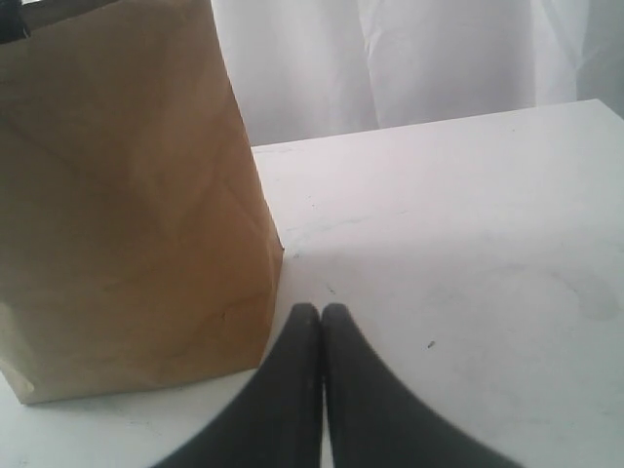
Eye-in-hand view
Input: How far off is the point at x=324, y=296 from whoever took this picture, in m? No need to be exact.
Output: 0.42
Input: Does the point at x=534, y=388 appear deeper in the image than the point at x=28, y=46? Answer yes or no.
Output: Yes
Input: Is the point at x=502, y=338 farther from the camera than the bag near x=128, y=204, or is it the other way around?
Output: point at x=502, y=338
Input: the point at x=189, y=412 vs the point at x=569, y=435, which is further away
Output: point at x=189, y=412
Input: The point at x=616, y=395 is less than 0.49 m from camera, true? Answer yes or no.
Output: Yes
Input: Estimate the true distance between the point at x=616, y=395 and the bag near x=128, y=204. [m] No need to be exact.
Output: 0.31
